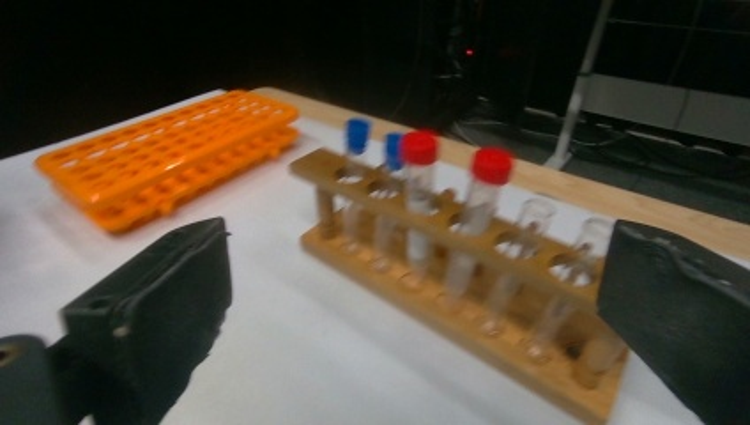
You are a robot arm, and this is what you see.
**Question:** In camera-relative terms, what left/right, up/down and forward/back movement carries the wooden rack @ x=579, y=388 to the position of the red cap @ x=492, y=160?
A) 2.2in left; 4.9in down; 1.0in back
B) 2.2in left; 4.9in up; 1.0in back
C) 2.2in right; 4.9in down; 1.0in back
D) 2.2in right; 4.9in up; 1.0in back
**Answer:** B

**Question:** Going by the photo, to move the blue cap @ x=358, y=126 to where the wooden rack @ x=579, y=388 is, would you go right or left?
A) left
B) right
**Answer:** B

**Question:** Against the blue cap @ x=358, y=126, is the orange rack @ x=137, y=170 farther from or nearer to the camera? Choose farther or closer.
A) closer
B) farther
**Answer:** B

